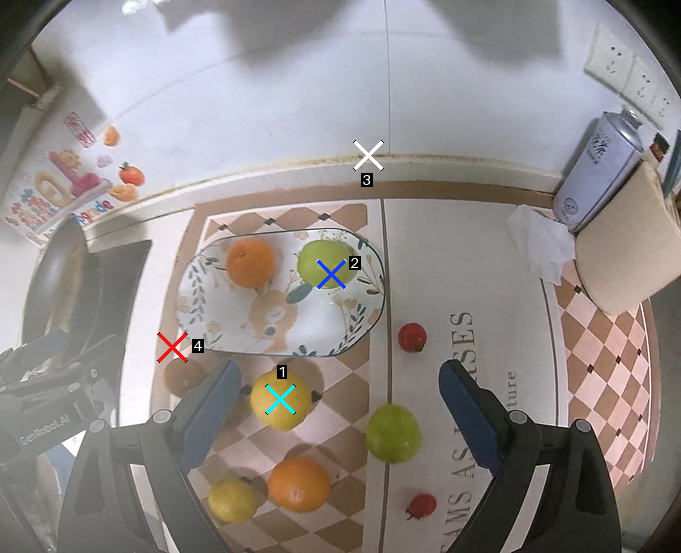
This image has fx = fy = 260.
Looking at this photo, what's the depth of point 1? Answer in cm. 22.4
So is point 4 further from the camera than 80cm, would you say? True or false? false
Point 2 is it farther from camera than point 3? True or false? false
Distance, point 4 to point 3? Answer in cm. 39.6
